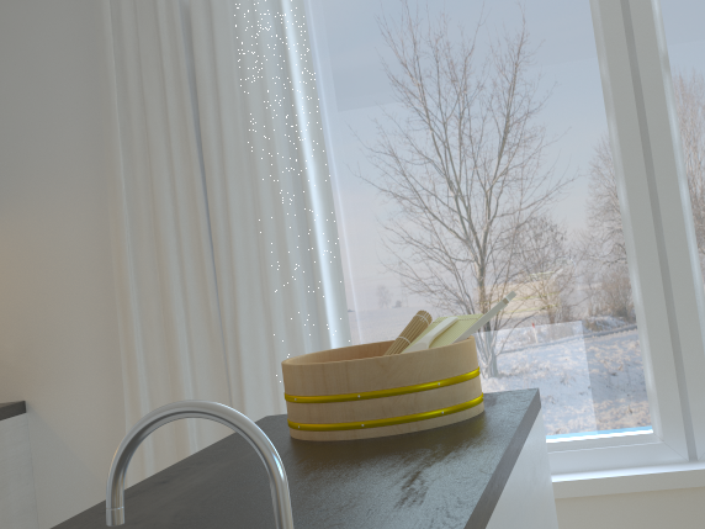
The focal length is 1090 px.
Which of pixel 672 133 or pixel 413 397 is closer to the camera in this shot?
pixel 413 397

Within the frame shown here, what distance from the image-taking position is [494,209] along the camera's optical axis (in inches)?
135

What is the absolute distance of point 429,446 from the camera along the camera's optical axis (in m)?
1.76

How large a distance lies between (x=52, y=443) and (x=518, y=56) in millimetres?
1989

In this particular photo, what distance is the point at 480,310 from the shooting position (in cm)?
344

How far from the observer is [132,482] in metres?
3.55

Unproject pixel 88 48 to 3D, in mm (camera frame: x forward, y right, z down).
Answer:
(3637, -886, -723)

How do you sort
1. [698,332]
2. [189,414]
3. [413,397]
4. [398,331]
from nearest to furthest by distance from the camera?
[189,414] → [413,397] → [698,332] → [398,331]

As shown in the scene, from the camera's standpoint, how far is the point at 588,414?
3370mm

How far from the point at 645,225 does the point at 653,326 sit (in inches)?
12.0

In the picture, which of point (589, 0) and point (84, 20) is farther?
point (84, 20)

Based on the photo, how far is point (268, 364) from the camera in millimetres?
3408

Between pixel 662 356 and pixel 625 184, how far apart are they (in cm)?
53

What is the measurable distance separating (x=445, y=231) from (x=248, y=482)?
189 centimetres

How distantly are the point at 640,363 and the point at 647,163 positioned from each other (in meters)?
0.61

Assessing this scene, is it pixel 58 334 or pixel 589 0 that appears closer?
pixel 589 0

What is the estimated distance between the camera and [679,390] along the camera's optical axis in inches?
131

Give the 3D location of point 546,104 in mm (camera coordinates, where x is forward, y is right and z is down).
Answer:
(3368, 607, -500)

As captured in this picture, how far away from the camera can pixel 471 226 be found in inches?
135

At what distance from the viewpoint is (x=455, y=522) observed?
4.12ft

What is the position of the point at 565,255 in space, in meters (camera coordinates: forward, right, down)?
(3.37, 0.66, -0.03)

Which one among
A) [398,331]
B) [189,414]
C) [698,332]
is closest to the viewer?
[189,414]

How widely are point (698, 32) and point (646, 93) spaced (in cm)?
24
